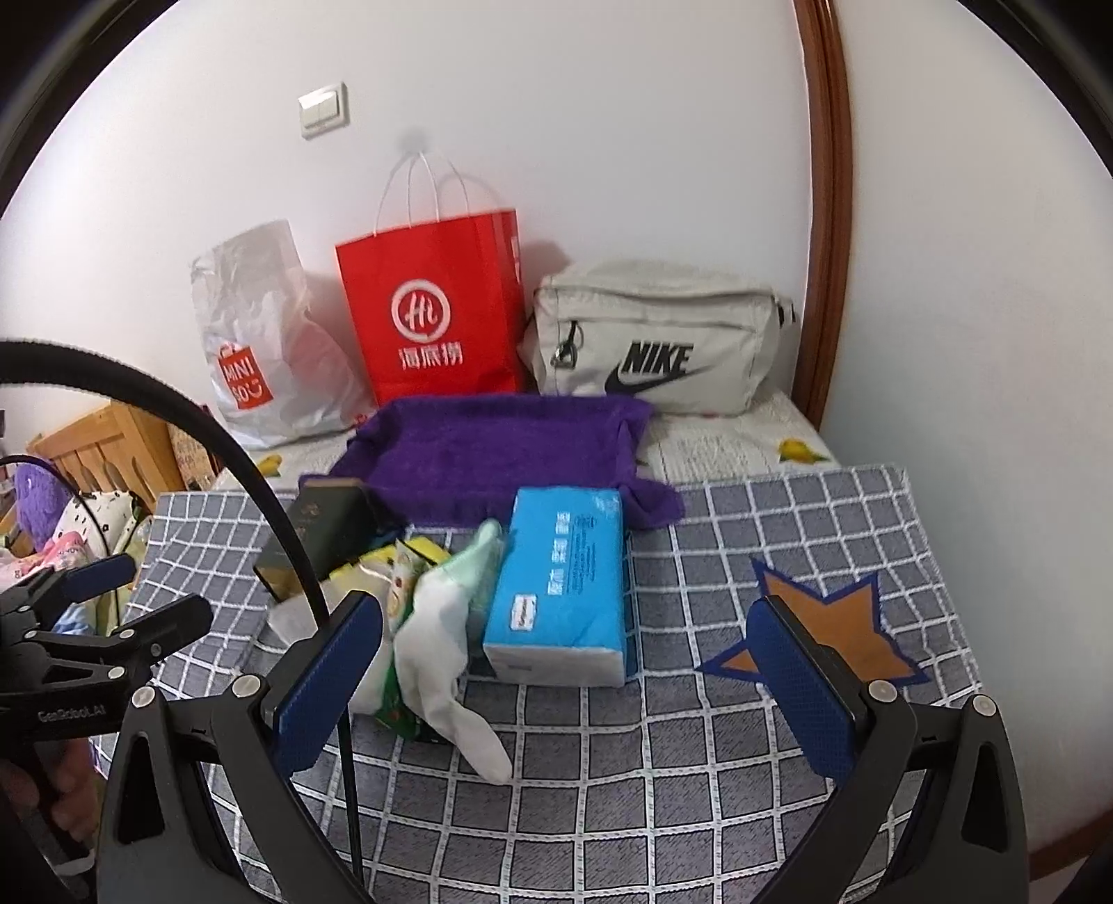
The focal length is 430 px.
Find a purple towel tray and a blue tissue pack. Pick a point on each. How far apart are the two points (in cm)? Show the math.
Purple towel tray: at (501, 445), depth ≈ 52.1 cm
Blue tissue pack: at (563, 576), depth ≈ 28.4 cm
Gap in the image plane ≈ 12.9 cm
Depth gap = 52.1 - 28.4 = 23.7 cm
Total distance = √(gap in the image plane² + depth gap²) = √(12.9² + 23.7²) = 27.0 cm
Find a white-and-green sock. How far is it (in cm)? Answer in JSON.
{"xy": [452, 632], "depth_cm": 24.9}
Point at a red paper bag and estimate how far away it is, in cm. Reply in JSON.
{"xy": [438, 313], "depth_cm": 51.4}
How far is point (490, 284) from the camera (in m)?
0.492
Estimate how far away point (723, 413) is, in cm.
56.0
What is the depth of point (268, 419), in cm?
51.6
